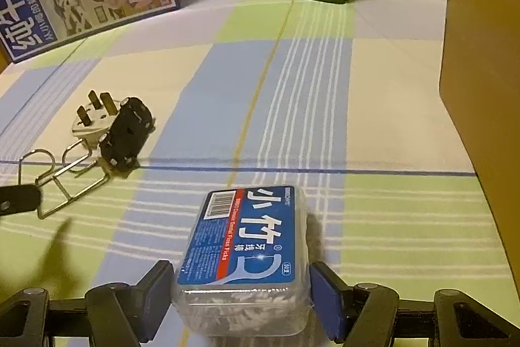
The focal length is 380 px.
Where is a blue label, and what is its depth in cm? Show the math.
Location: (243, 238)
Endpoints: (192, 235), (294, 235)
Span in the image = 294 − 192 = 102 px
Physical span ≈ 4.0 cm
Depth = focal length × physical span / span in the image = 380 × 4.0 / 102 = 14.9 cm
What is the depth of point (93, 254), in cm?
23.3
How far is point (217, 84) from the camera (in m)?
0.332
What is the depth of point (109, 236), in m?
0.241
